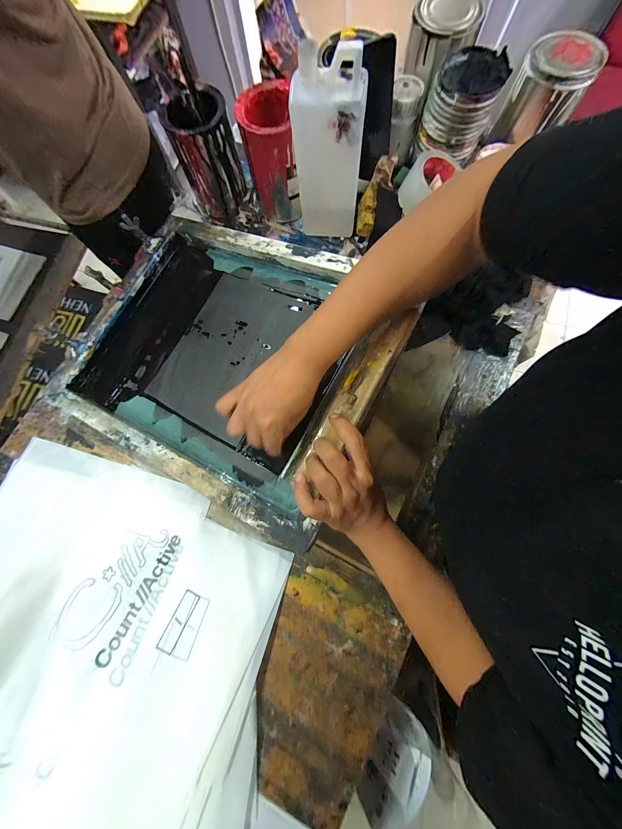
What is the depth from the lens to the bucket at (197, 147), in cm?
47.7
